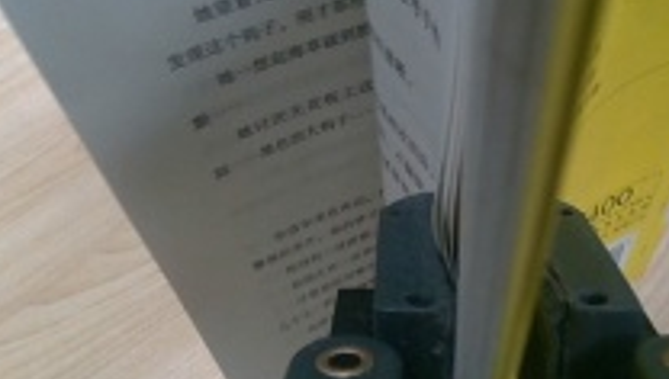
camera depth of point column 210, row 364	9.5 inches
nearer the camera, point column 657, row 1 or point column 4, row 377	point column 657, row 1
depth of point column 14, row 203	11.3 inches
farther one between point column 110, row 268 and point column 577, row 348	point column 110, row 268
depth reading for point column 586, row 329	2.9 inches
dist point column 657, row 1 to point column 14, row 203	9.8 inches
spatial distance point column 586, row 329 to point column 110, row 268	8.8 inches
